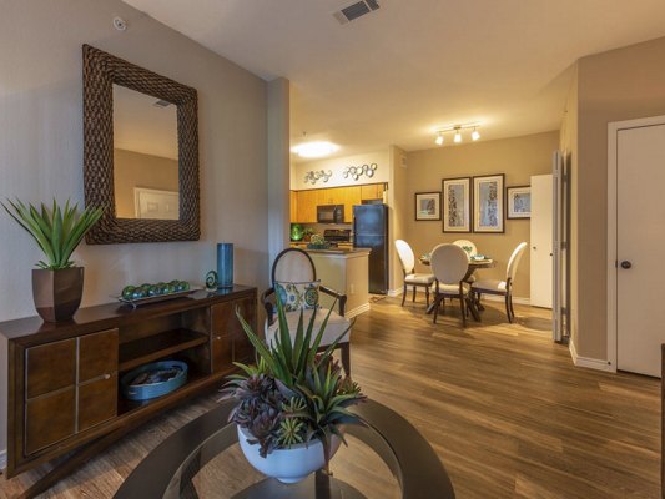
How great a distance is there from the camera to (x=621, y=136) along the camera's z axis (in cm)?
245

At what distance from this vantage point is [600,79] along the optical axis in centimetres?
252

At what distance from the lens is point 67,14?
1853 mm

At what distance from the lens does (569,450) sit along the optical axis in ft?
5.45

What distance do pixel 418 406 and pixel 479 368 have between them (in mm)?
870

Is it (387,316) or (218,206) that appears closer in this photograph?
(218,206)

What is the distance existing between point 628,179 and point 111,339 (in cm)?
375

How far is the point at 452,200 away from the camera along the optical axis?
5378 millimetres

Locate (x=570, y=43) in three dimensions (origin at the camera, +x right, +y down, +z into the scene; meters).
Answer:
(1.86, -1.61, 2.39)

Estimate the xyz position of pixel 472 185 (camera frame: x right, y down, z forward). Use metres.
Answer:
(2.34, -1.08, 5.18)

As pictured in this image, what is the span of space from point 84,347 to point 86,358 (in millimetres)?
60

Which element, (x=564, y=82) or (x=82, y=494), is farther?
(x=564, y=82)

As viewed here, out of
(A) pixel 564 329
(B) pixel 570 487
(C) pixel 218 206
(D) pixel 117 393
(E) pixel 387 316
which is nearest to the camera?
(B) pixel 570 487

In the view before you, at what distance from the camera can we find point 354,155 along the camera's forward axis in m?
6.13

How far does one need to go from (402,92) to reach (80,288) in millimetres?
3202

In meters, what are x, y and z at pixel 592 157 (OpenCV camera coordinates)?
(2.18, -0.77, 2.58)

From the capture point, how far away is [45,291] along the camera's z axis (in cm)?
159

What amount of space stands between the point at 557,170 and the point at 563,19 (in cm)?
140

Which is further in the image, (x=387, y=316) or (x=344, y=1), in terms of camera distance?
(x=387, y=316)

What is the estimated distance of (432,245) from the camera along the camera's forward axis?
5.62 meters

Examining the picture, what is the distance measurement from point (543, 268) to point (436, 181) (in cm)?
220

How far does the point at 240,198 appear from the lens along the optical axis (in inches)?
114

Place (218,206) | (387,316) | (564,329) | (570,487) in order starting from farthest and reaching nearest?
1. (387,316)
2. (564,329)
3. (218,206)
4. (570,487)
